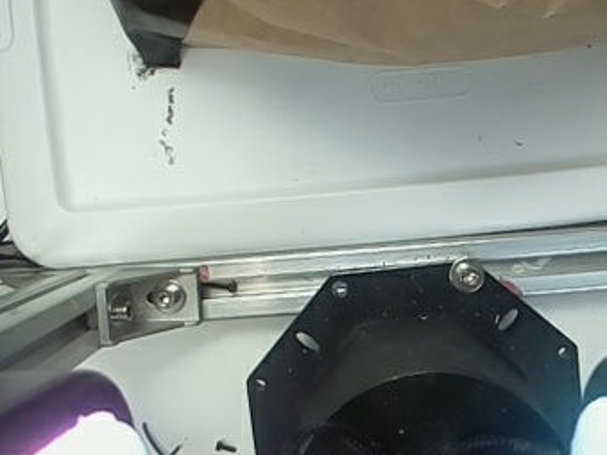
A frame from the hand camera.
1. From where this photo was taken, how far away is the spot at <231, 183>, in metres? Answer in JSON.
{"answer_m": 0.280}
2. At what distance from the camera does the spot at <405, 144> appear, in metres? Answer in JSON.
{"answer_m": 0.272}
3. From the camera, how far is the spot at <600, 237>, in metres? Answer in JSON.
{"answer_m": 0.264}
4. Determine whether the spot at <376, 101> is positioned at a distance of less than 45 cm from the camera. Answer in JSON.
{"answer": true}
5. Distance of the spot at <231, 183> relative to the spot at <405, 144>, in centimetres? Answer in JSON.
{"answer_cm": 8.3}
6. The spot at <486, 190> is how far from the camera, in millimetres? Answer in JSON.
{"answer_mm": 266}
